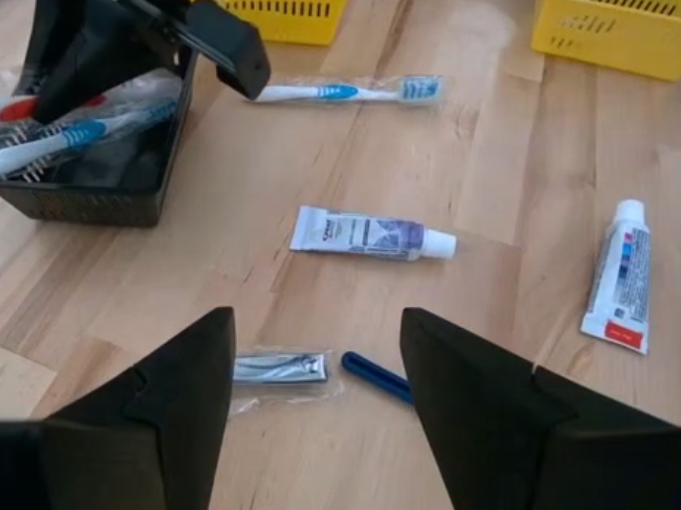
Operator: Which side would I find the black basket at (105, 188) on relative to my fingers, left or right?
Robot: Left.
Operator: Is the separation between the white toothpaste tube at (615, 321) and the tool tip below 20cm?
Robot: No.
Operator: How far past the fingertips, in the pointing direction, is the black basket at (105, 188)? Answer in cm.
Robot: 17cm.
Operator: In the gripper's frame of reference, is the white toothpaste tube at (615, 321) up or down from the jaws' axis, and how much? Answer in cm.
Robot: Down 8cm.
